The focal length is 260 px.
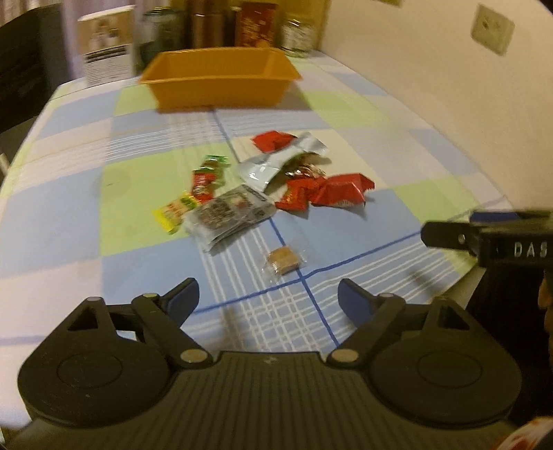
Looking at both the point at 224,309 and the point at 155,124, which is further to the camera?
the point at 155,124

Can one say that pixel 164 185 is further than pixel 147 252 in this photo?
Yes

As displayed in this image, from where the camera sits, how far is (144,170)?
295 millimetres

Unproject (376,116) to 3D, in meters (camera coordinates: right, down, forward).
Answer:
(0.216, -0.208, 0.467)

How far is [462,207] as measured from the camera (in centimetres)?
31.8

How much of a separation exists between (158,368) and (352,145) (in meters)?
0.391

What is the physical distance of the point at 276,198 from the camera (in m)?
0.285

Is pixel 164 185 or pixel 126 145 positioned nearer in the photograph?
pixel 164 185

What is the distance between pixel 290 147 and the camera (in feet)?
1.021

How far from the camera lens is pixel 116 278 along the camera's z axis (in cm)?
20.1

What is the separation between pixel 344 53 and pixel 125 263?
825 mm

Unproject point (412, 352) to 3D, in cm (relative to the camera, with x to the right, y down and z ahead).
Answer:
(3.9, 3.6, 5.6)

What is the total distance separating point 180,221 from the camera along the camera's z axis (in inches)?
9.63

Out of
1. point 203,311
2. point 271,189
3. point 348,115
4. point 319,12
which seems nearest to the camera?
point 203,311

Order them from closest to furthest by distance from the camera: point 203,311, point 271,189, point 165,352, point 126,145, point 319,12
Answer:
point 165,352, point 203,311, point 271,189, point 126,145, point 319,12

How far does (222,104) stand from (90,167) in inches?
9.64

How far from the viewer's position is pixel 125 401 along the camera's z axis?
0.039 m

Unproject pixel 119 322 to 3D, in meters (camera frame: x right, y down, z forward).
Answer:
(-0.056, 0.039, 0.079)

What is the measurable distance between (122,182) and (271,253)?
0.664 ft

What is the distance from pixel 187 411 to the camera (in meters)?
0.040

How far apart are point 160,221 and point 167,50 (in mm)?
528

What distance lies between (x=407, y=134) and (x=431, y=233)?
1.200ft

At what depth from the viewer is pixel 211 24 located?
0.510 meters
